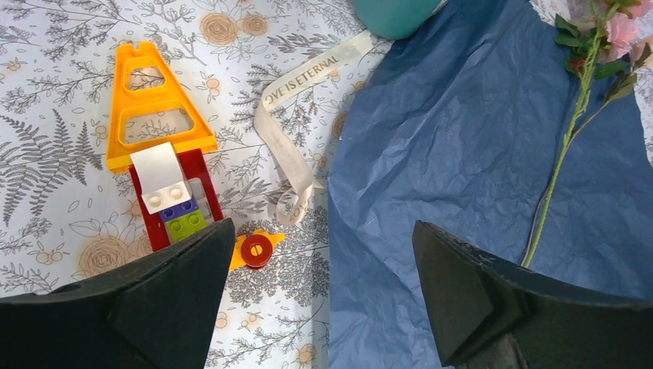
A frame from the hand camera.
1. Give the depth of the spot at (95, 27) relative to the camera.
About 330 millimeters.
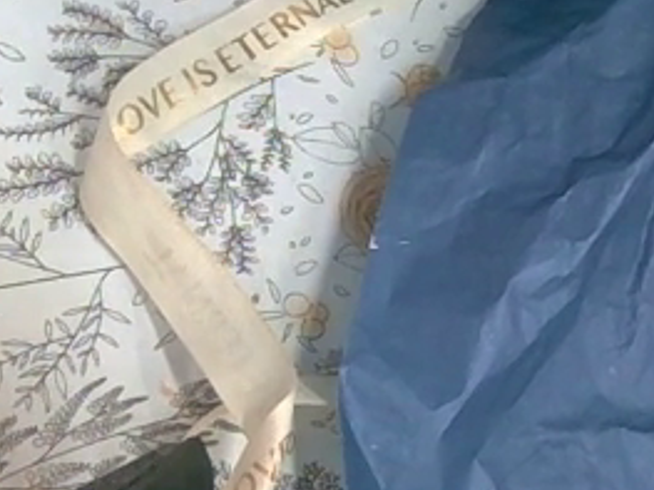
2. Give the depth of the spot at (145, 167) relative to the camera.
About 376 millimeters.
